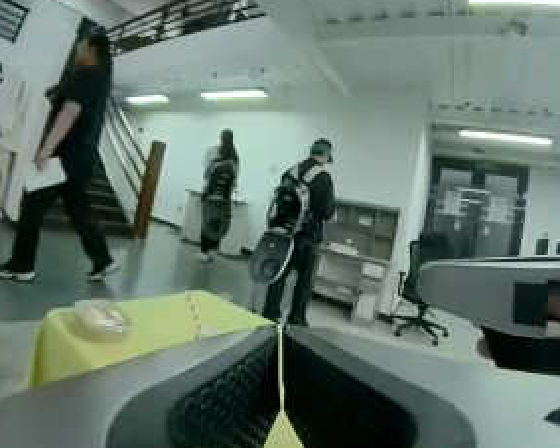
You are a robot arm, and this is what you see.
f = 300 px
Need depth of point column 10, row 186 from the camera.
Roughly 2.54 metres.
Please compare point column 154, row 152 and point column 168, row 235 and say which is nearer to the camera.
Point column 154, row 152.
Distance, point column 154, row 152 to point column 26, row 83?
Roughly 1.85 metres.
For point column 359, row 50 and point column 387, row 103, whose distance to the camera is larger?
Point column 387, row 103.
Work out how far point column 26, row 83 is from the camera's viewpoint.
Roughly 2.67 metres.
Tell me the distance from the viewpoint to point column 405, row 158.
Roughly 3.37 metres.
